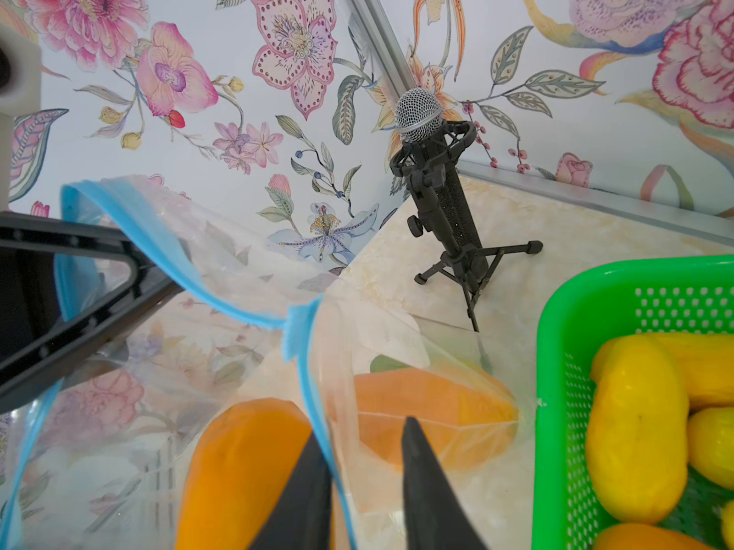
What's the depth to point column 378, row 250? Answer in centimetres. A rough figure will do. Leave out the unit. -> 57
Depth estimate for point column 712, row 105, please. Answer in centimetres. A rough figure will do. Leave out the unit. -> 26
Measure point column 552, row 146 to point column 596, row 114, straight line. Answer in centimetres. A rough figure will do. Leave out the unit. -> 8
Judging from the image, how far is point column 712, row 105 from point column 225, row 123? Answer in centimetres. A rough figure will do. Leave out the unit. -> 56
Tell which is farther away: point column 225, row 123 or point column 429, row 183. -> point column 225, row 123
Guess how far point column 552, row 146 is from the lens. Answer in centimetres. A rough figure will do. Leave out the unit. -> 42
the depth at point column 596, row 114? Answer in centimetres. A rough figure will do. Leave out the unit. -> 34
